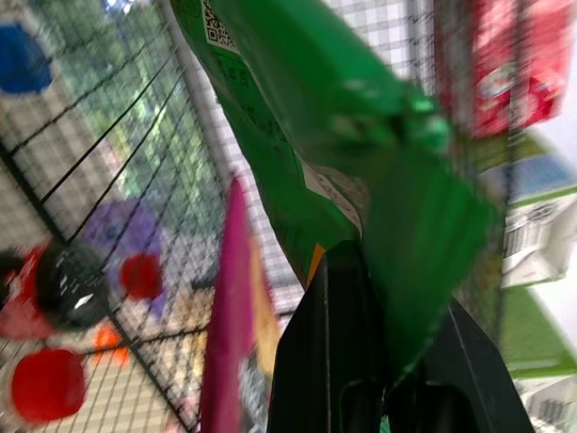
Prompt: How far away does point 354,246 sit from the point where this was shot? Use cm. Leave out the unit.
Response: 8.3

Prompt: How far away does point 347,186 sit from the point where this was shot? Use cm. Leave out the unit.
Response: 7.6

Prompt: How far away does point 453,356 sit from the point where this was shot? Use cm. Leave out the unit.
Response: 6.5

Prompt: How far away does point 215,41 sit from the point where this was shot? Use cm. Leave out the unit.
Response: 13.1

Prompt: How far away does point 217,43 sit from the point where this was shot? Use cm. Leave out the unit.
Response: 13.2

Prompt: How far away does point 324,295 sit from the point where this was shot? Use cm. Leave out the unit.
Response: 7.1

